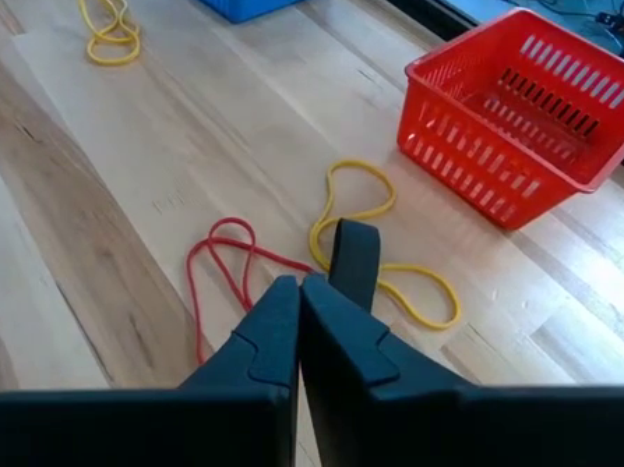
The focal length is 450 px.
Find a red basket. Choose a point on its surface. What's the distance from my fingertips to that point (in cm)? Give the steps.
Where the fingertips would meet: pixel (303, 293), depth ~ 10.9 cm
Red basket: pixel (532, 109), depth ~ 33.9 cm
Ahead = object depth - fingertip depth = 33.9 - 10.9 = 23.0 cm
Right of the fingertips ~ 19.5 cm
Down from the fingertips ~ -9.9 cm
Distance = sqrt(ahead**2 + right**2 + down**2) = sqrt(23.0**2 + 19.5**2 + (-9.9)**2) = 31.7 cm
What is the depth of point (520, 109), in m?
0.340
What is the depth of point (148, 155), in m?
0.258
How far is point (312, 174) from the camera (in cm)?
26.9
